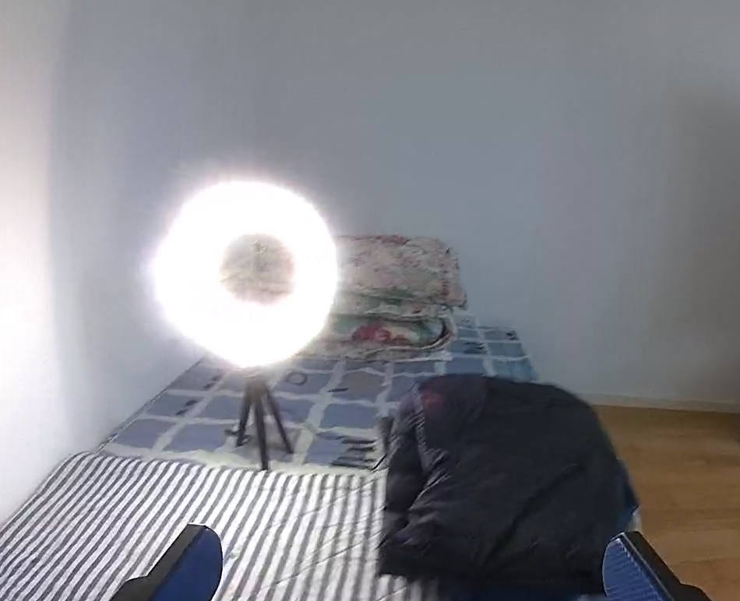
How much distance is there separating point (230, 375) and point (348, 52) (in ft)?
3.784

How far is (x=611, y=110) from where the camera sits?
1.436 m

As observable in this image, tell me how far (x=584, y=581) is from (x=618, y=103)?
157.7cm

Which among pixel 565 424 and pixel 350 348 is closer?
pixel 565 424

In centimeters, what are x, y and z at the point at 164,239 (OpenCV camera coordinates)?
(-50.6, -16.7, 110.8)

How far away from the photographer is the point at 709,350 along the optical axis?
156.5 centimetres

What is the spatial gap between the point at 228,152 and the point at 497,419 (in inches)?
48.85

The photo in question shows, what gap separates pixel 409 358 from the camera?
118.7 centimetres

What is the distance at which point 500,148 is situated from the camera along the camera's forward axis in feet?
5.037

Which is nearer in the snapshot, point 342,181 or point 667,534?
point 667,534

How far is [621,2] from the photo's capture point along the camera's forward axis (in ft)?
4.326

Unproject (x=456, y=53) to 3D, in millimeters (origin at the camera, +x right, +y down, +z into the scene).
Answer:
(273, -864, 1475)

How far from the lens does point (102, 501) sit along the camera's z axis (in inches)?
24.43

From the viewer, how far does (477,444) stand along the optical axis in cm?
51.3

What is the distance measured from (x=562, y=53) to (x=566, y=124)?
0.270m

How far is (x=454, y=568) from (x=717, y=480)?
47.75 inches

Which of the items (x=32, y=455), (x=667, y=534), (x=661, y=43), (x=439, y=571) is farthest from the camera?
(x=661, y=43)

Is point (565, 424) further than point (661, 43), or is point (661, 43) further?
point (661, 43)

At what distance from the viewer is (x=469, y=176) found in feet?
5.166

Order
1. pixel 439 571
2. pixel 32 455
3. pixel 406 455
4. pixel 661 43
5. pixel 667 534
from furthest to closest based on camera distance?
pixel 661 43 → pixel 667 534 → pixel 32 455 → pixel 406 455 → pixel 439 571

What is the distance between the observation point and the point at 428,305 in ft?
4.058

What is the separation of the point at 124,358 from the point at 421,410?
0.709 meters

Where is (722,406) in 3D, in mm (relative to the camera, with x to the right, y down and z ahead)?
(1487, 387, 1589)
